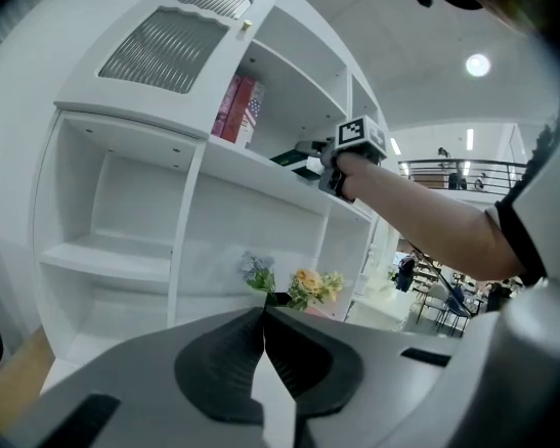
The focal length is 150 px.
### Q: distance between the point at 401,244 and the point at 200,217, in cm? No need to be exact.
610

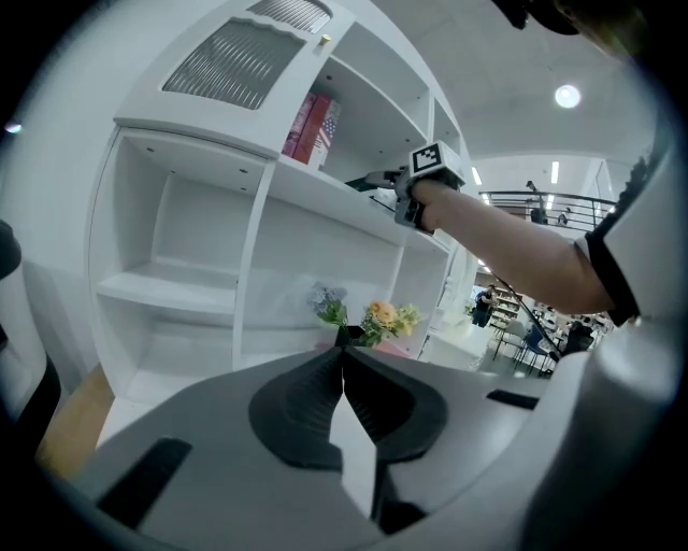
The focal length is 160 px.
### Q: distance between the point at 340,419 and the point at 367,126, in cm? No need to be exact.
85

